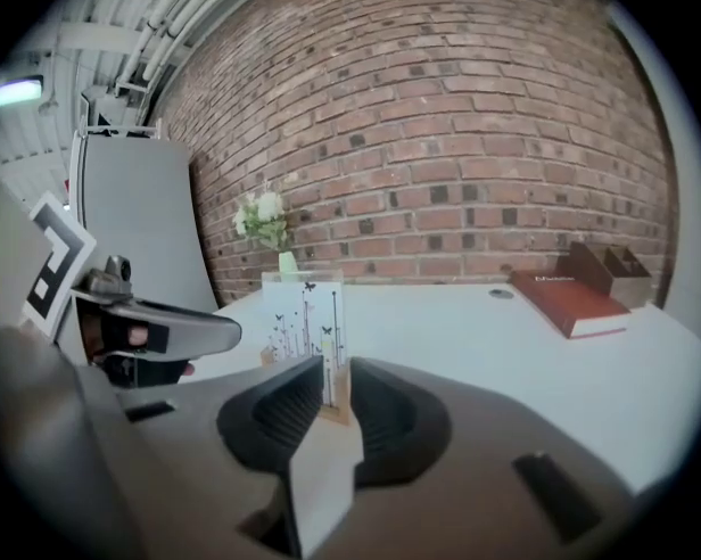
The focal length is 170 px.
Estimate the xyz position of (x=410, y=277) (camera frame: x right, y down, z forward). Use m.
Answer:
(0.162, -0.007, 0.454)

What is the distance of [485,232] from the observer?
354mm

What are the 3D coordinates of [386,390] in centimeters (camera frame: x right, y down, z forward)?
(1.9, 5.6, 7.8)

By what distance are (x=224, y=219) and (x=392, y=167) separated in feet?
2.294

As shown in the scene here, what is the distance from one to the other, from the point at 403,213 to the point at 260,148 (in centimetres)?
53.4

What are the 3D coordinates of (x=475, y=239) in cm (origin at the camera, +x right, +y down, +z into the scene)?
(30.8, -9.8, 36.8)

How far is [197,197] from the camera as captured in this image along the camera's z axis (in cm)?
64.8

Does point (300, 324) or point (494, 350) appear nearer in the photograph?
point (300, 324)

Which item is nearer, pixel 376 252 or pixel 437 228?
pixel 437 228

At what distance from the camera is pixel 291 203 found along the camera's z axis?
496mm

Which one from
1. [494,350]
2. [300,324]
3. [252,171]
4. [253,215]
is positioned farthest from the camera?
[252,171]

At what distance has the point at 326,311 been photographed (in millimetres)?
142

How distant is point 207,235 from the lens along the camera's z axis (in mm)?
699

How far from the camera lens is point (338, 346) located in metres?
0.145

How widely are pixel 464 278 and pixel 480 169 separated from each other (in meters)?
0.273

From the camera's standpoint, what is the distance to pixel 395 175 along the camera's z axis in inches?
15.00

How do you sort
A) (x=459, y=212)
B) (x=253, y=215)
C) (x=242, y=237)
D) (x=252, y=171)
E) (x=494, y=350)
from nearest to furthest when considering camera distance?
(x=494, y=350) → (x=459, y=212) → (x=253, y=215) → (x=252, y=171) → (x=242, y=237)

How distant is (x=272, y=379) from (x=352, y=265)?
0.439 m

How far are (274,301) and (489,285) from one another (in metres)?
0.480

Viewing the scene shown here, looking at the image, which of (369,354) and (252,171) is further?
(252,171)

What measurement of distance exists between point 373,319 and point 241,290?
0.685m

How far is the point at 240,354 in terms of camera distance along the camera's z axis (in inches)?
9.93

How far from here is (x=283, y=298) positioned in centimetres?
15.4
